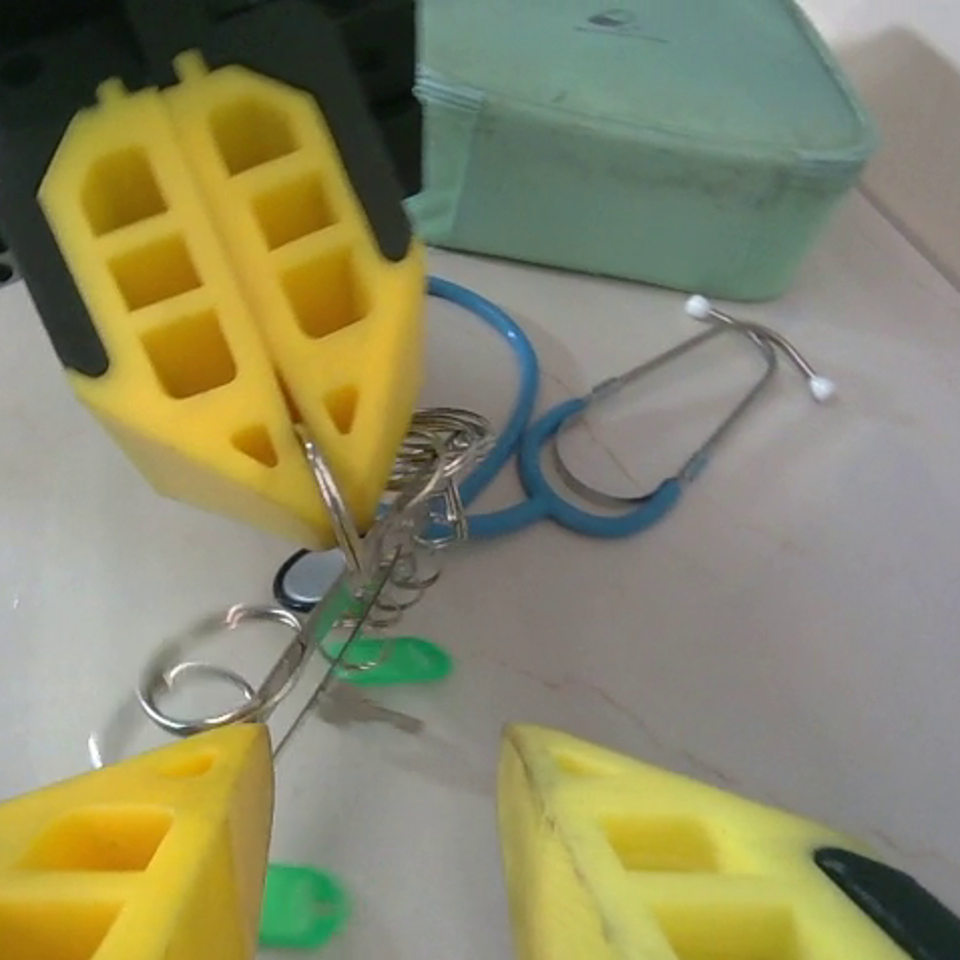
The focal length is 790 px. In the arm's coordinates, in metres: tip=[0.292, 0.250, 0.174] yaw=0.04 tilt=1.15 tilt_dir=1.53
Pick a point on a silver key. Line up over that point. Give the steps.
Silver key: pixel (342, 703)
Where the gripper would land: (285, 956)
Offset right in the picture: about 0.013 m
Offset up in the picture: about 0.074 m
Picture right, in the arm's axes = (cos(yaw), sin(yaw)) = (cos(0.04), sin(0.04)) = (0.999, 0.040)
Picture up, in the arm's axes = (-sin(yaw), cos(yaw)) = (-0.040, 0.999)
Move = offset right * picture right + offset up * picture up = 0.013 * (0.999, 0.040) + 0.074 * (-0.040, 0.999) = (0.010, 0.074) m
Target = tip + move = (0.292, 0.250) + (0.010, 0.074) = (0.302, 0.324) m
Length of the move = sqrt(0.010^2 + 0.074^2) = 0.075 m
Already lined up (within 0.02 m)? 0.075 >= 0.02, so no
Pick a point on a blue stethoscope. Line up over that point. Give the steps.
Blue stethoscope: pixel (525, 440)
Where the gripper would land: (285, 956)
Offset right in the picture: about 0.088 m
Offset up in the picture: about 0.196 m
Picture right, in the arm's axes = (cos(yaw), sin(yaw)) = (cos(0.04), sin(0.04)) = (0.999, 0.040)
Picture up, in the arm's axes = (-sin(yaw), cos(yaw)) = (-0.040, 0.999)
Move = offset right * picture right + offset up * picture up = 0.088 * (0.999, 0.040) + 0.196 * (-0.040, 0.999) = (0.080, 0.199) m
Target = tip + move = (0.292, 0.250) + (0.080, 0.199) = (0.372, 0.449) m
Length of the move = sqrt(0.080^2 + 0.199^2) = 0.214 m
Already lined up (within 0.02 m)? 0.214 >= 0.02, so no
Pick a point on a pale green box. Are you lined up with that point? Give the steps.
Pale green box: pixel (663, 141)
Where the gripper would land: (285, 956)
Offset right in the picture: about 0.148 m
Offset up in the picture: about 0.328 m
Picture right, in the arm's axes = (cos(yaw), sin(yaw)) = (cos(0.04), sin(0.04)) = (0.999, 0.040)
Picture up, in the arm's axes = (-sin(yaw), cos(yaw)) = (-0.040, 0.999)
Move = offset right * picture right + offset up * picture up = 0.148 * (0.999, 0.040) + 0.328 * (-0.040, 0.999) = (0.135, 0.334) m
Target = tip + move = (0.292, 0.250) + (0.135, 0.334) = (0.427, 0.584) m
Length of the move = sqrt(0.135^2 + 0.334^2) = 0.360 m
Lined up (within 0.02 m)? 0.360 >= 0.02, so no
